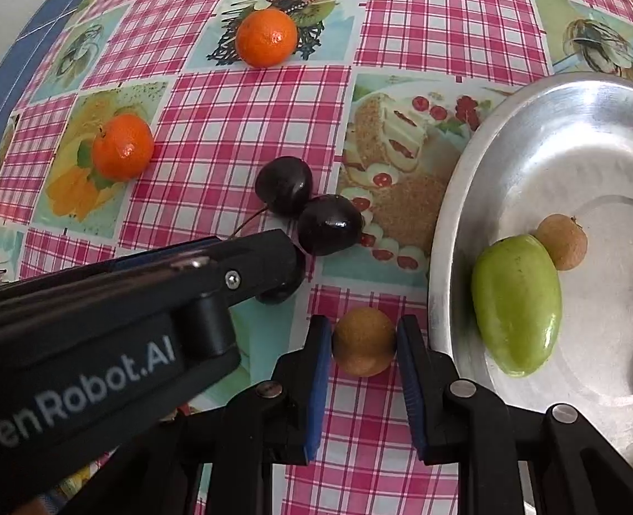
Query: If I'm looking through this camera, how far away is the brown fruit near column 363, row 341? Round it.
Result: It's 0.12 m away.
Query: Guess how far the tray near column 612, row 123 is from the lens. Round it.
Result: About 0.12 m.
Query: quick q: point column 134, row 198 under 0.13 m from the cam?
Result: no
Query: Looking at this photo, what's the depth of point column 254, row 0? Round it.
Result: Point column 254, row 0 sits about 0.20 m away.
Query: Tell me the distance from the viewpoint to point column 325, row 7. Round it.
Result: The depth is 0.19 m.
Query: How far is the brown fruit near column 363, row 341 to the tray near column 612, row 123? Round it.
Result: Close to 0.18 m.
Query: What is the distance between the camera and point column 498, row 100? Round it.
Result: It's 0.15 m away.
